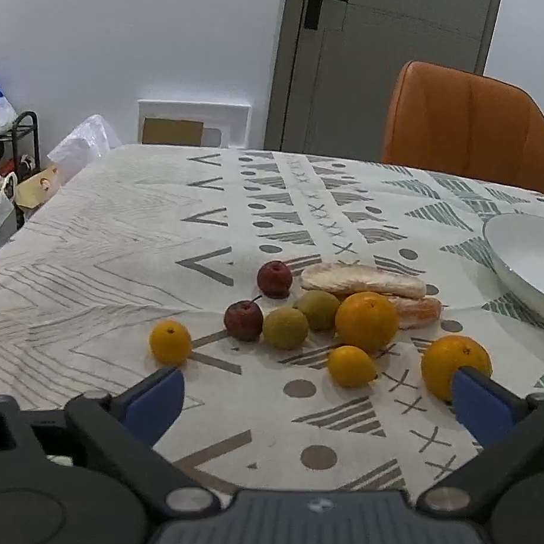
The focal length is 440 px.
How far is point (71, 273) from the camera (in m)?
0.283
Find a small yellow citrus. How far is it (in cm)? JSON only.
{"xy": [170, 340], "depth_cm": 23.0}
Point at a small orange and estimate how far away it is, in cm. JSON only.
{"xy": [449, 353], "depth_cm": 24.0}
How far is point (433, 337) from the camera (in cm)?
30.1
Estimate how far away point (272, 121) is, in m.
1.713
